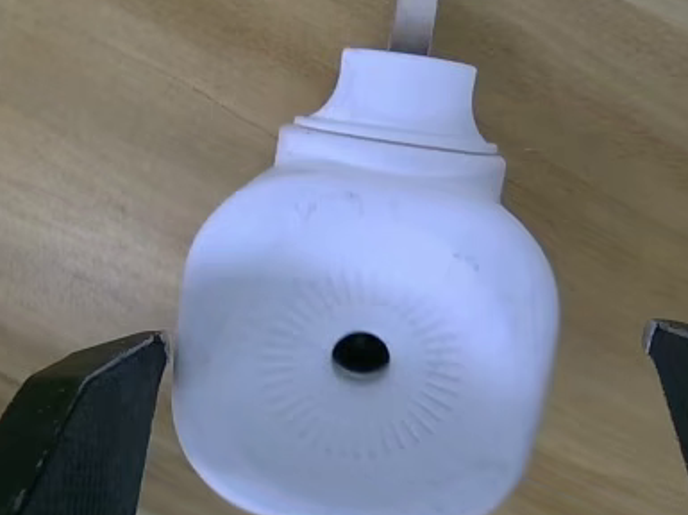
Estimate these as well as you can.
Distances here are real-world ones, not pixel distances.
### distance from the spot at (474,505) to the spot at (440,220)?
Just about 38 mm.

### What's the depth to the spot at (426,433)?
About 91 mm from the camera.

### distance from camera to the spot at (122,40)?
Approximately 120 mm.

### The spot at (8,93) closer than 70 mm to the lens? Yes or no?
No.

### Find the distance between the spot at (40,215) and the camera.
It's about 129 mm away.

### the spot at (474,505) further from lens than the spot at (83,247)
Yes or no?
No.

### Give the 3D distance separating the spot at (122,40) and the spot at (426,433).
Somewhere around 83 mm.

